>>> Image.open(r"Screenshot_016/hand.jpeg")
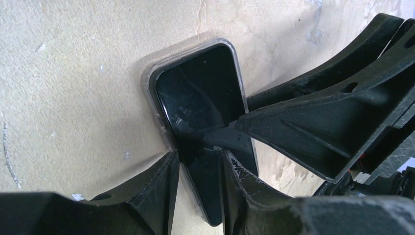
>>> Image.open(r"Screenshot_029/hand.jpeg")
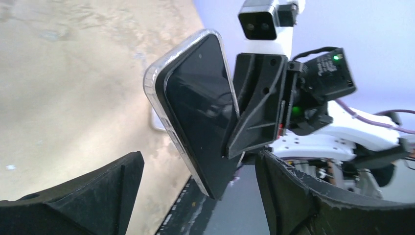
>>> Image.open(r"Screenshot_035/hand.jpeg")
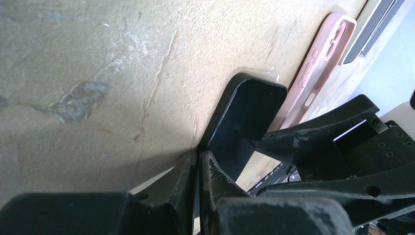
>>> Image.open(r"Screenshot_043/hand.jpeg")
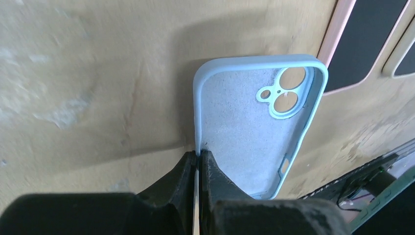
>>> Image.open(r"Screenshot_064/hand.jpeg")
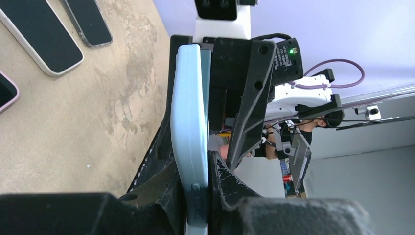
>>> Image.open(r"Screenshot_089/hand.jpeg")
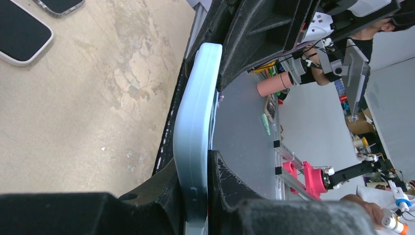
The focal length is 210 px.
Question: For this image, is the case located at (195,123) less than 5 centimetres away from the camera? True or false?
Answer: false

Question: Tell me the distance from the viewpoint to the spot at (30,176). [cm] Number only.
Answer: 24

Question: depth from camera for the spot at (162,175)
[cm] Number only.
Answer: 10

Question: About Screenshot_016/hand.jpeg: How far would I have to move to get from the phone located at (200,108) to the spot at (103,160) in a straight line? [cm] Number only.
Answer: 7

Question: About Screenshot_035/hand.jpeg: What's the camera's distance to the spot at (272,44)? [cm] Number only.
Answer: 15

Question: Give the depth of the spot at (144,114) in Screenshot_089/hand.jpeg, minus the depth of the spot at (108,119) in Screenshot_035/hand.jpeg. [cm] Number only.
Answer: 31

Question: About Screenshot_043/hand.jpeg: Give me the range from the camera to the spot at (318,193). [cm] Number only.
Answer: 40

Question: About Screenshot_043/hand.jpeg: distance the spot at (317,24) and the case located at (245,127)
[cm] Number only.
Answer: 9

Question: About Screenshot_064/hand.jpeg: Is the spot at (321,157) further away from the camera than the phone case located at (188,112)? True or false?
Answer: true

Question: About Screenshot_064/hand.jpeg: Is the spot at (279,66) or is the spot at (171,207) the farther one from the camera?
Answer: spot at (279,66)

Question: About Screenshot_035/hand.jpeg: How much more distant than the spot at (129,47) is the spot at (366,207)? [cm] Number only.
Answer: 9

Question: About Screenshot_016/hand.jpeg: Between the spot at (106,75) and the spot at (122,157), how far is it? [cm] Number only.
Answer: 5

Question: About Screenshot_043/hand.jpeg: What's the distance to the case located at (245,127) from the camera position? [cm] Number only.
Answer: 15

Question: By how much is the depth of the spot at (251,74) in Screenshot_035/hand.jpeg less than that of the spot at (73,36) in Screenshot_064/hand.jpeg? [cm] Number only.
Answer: 20

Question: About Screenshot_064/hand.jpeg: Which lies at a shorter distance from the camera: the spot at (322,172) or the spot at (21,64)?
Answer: spot at (21,64)

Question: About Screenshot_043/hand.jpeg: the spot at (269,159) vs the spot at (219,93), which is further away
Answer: spot at (269,159)

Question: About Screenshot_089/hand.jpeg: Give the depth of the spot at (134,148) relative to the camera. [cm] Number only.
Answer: 36

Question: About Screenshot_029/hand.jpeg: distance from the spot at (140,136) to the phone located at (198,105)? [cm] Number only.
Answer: 27

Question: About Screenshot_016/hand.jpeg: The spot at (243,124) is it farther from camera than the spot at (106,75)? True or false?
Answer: true

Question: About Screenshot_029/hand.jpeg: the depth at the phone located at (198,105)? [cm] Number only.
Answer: 16

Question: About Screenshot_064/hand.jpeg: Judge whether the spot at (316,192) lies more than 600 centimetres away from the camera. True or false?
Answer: false

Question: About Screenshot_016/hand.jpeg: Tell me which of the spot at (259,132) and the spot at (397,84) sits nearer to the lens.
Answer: spot at (397,84)

